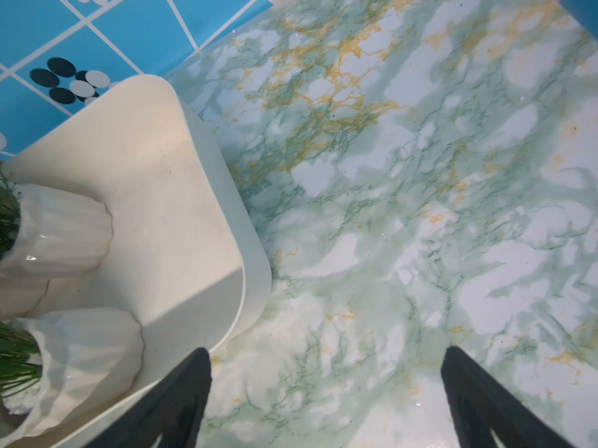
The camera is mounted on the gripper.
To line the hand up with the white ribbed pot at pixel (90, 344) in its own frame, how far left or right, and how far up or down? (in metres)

Left 0.202 m, down 0.102 m.

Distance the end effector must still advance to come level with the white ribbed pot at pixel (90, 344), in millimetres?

87 mm.

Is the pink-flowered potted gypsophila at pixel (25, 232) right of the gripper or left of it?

Left.

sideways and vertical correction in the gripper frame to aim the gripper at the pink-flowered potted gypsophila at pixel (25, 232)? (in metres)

Left 0.271 m, down 0.025 m.

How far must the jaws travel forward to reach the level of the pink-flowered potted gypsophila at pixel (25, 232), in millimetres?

136 mm.

